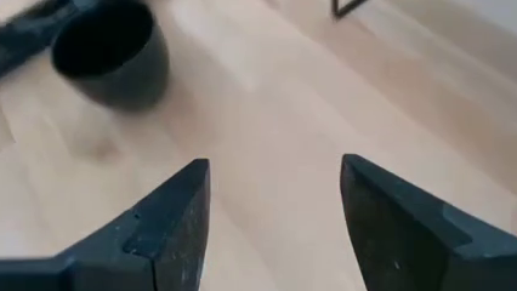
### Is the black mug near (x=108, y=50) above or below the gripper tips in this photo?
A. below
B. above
B

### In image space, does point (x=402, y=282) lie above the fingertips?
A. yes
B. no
B

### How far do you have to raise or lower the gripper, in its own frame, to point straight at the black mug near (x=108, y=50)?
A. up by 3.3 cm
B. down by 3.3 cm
B

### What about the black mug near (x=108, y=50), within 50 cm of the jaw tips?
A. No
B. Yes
B

